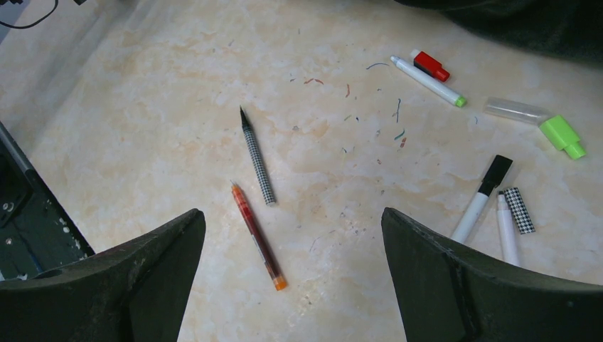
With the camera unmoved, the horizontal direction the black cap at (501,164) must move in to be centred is left.
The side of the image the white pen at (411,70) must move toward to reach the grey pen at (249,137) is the left.
